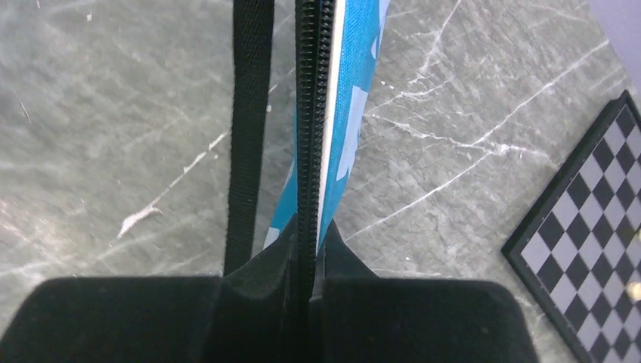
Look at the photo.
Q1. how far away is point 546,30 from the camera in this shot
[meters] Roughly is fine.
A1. 0.42 meters

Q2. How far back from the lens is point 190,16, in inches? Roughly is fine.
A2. 10 inches

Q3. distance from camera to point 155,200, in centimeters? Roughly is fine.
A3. 25 centimeters

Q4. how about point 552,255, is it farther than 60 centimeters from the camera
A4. no

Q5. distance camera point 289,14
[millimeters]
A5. 295 millimeters

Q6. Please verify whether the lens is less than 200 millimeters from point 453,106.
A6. no

